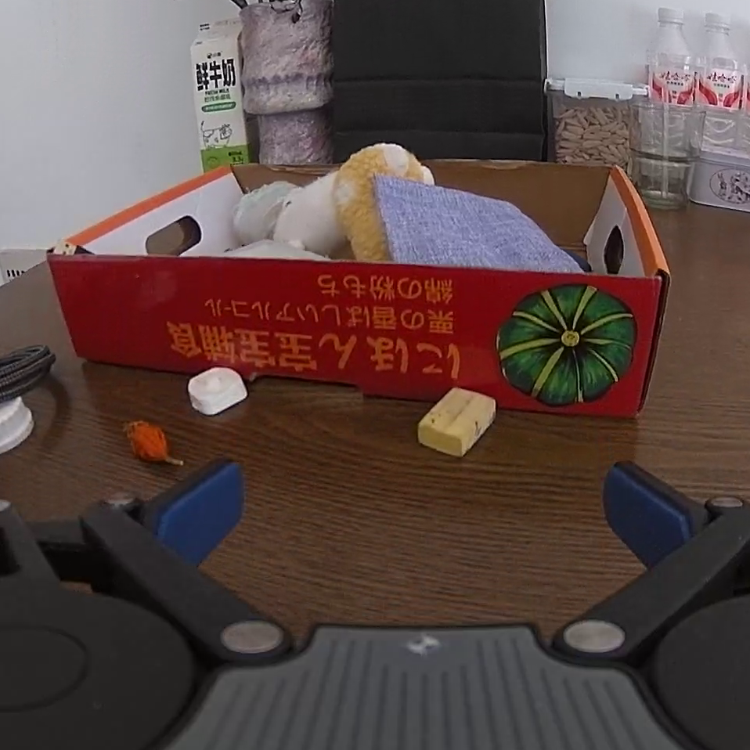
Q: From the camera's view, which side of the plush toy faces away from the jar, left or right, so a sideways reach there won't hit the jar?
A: left
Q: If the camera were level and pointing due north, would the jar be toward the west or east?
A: east
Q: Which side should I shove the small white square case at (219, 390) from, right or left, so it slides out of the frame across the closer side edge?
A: right
